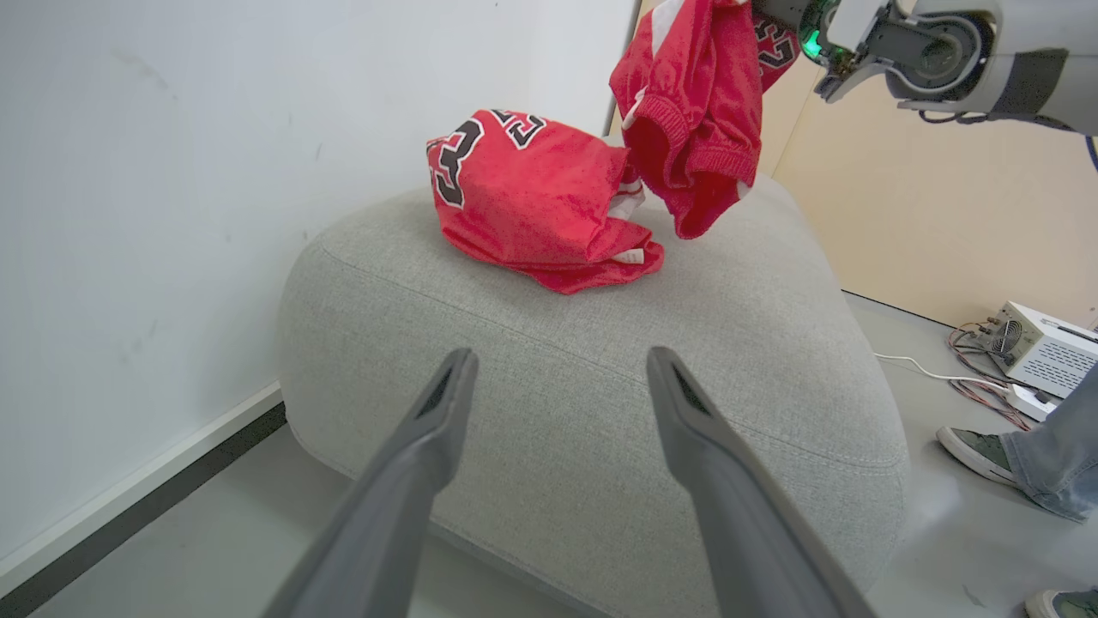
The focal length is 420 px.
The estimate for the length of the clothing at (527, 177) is 8.4 inches.
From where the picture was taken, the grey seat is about 12.4 inches away.
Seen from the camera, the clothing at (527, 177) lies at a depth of 12.6 inches.
